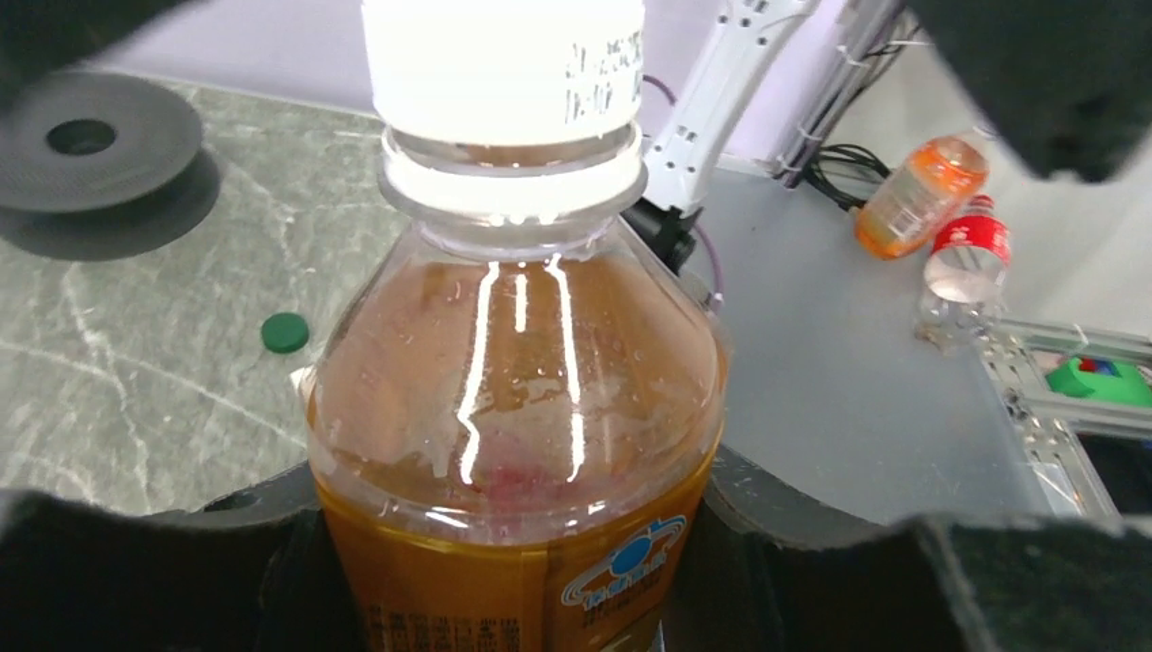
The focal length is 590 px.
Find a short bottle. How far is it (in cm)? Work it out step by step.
Position in the image: (938, 179)
Endpoints: (902, 165), (950, 213)
Span in the image = sqrt((950 - 902)^2 + (213 - 165)^2) = 68 px
True span ≈ 8.3 cm
Distance = focal length * true span / span in the image = 590 * 8.3 / 68 = 72.0 cm
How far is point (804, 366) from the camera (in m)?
0.65
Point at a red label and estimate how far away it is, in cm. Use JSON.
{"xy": [977, 231], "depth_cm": 73.9}
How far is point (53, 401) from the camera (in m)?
0.47
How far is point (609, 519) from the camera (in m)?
0.07
